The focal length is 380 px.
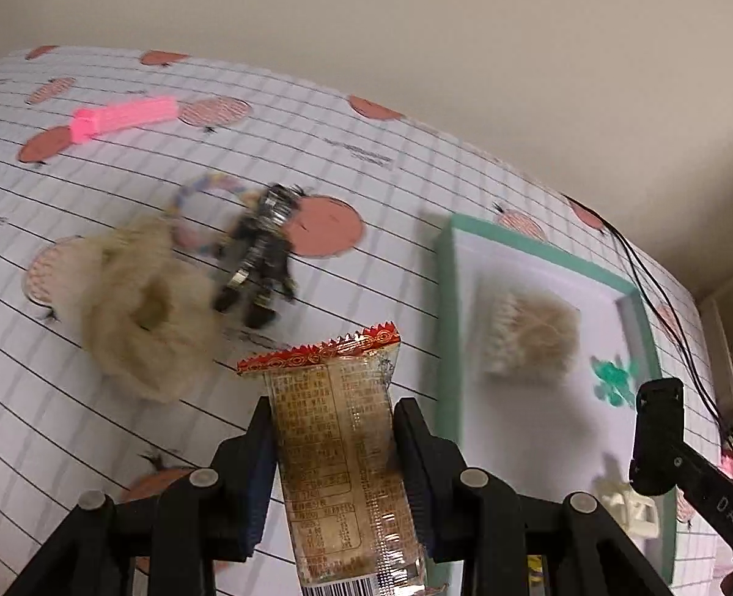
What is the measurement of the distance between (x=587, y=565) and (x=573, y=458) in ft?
0.711

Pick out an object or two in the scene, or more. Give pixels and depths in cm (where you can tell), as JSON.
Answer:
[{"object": "pink comb", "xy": [125, 115], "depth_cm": 27.0}, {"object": "cream scrunchie", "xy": [146, 314], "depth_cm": 17.6}, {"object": "pastel ring", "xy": [207, 194]}, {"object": "teal-rimmed tray", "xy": [449, 320], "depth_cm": 23.8}, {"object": "clear snack packet", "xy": [345, 473]}]

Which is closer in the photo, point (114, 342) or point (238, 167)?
point (114, 342)

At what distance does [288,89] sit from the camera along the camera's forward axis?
377 mm

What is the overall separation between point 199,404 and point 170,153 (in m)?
0.223

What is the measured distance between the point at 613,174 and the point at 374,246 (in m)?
0.339

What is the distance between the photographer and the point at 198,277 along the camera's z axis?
19.7cm

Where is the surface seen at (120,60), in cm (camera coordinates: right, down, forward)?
(-32.9, -33.5, 35.8)

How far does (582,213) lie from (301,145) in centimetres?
34.5

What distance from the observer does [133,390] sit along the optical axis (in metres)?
0.164

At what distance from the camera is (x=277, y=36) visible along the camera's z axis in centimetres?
36.0

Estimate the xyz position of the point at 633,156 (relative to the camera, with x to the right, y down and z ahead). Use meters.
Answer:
(0.326, -0.170, 0.346)

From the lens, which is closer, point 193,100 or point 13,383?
point 13,383

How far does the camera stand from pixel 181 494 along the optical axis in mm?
66

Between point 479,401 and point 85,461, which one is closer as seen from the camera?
point 85,461

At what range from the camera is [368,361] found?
0.117 meters

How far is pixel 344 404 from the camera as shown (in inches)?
4.31

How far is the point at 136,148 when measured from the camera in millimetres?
272
